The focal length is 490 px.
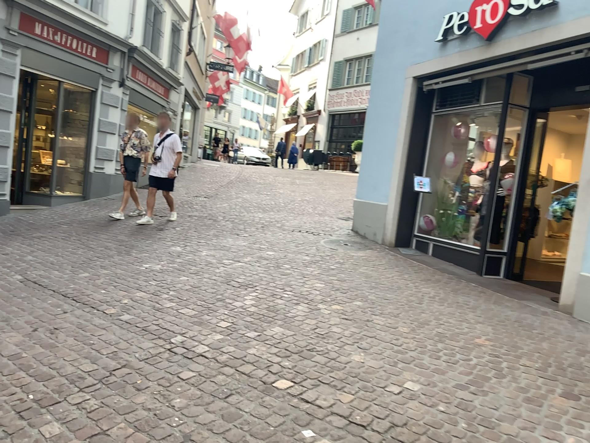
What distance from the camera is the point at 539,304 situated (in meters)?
4.73

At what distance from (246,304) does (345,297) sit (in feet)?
3.08

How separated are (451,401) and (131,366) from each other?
1.81 meters

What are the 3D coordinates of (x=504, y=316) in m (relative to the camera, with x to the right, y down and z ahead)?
(1.84, 0.81, 4.22)

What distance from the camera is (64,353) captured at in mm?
3049

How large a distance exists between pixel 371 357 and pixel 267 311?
1.09 meters

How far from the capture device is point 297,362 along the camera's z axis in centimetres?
303

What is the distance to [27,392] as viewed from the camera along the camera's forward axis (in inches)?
101

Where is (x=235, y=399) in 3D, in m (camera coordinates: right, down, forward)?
(-0.29, 0.92, 2.56)

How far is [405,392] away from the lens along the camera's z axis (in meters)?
2.70

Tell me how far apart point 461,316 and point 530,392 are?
137 centimetres

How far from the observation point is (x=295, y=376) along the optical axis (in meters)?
2.84

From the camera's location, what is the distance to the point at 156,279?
4824 millimetres

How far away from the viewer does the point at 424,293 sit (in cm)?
481

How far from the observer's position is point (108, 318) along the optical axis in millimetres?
3682

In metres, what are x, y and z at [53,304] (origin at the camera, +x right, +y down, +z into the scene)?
(-1.90, 0.66, 3.95)

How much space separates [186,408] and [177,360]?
0.58m
